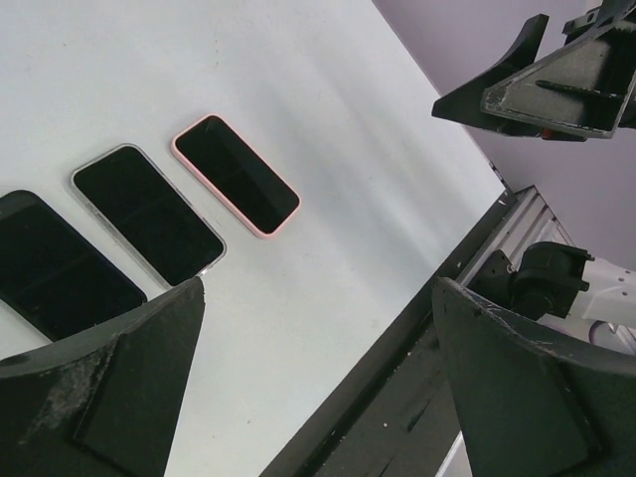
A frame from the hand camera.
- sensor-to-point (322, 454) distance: 39.9 cm
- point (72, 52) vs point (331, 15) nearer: point (72, 52)
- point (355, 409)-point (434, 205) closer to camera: point (355, 409)
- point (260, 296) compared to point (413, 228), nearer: point (260, 296)
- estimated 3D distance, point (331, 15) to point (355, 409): 58.9 cm
